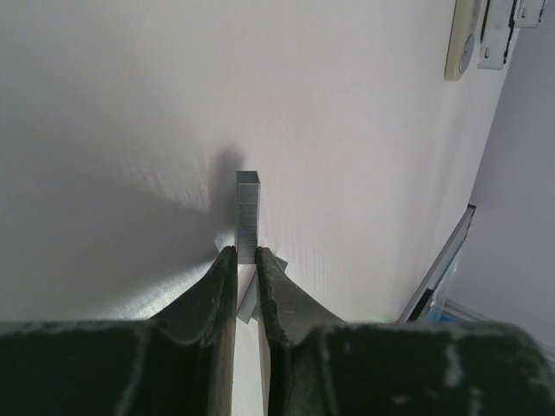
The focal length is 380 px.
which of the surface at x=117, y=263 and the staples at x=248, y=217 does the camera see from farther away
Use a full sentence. Of the surface at x=117, y=263 and the staples at x=248, y=217, the more distant from the viewpoint is the staples at x=248, y=217.
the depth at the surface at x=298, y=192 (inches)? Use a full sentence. The estimated depth of the surface at x=298, y=192 from the camera is 7.2 inches.
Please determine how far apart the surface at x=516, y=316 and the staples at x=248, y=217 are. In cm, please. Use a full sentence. The surface at x=516, y=316 and the staples at x=248, y=217 are 87.6 centimetres apart.
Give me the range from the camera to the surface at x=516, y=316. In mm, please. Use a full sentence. From where the picture was taken, the surface at x=516, y=316 is about 816 millimetres away.
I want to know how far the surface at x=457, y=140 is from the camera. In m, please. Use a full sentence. The surface at x=457, y=140 lies at roughly 0.433 metres from the camera.
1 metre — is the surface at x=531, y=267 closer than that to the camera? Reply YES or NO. YES
